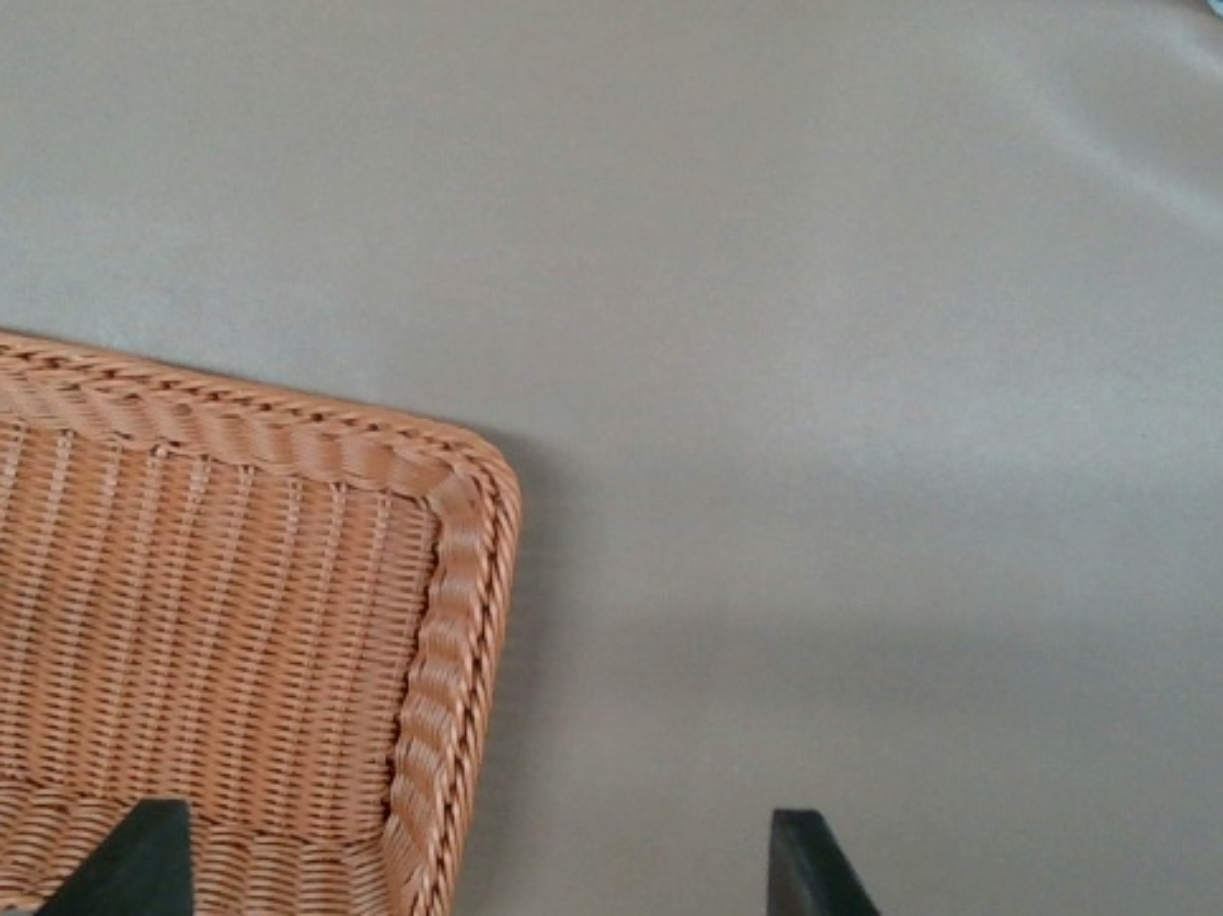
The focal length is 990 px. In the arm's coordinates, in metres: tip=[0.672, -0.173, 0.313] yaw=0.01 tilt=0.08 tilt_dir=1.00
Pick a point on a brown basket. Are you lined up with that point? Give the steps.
Brown basket: pixel (46, 582)
Where the gripper would land: (495, 624)
Gap right in the image ≈ -0.213 m
Gap up in the image ≈ 0.016 m
Image right, in the arm's axes = (cos(yaw), sin(yaw)) = (cos(0.01), sin(0.01)) = (1.000, 0.010)
Image up, in the arm's axes = (-sin(yaw), cos(yaw)) = (-0.010, 1.000)
Move = gap right × image right + gap up × image up = -0.213 × (1.000, 0.010) + 0.016 × (-0.010, 1.000) = (-0.213, 0.014) m
Target = tip + move = (0.672, -0.173) + (-0.213, 0.014) = (0.459, -0.159) m
Length of the move = √((-0.213)² + 0.014²) = 0.213 m
Lined up (within 0.02 m)? 0.213 ≥ 0.02, so no
